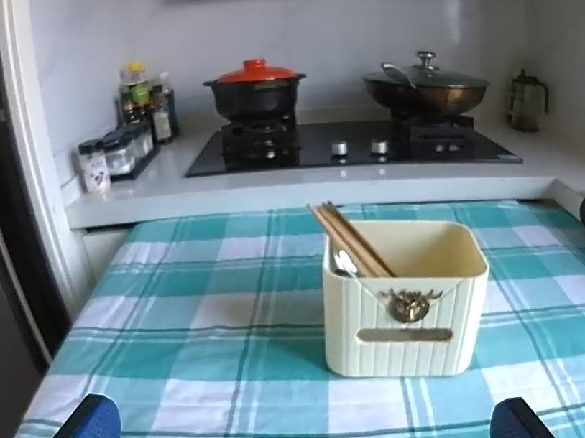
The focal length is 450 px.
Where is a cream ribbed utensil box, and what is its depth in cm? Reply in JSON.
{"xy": [406, 333], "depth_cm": 43.5}
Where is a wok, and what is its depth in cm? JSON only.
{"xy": [425, 85], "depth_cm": 90.4}
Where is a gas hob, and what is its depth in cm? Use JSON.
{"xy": [353, 146], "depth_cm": 102.4}
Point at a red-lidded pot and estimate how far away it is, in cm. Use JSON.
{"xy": [255, 89], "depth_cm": 96.1}
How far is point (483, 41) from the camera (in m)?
1.198
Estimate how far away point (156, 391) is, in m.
0.462
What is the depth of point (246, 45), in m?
1.206
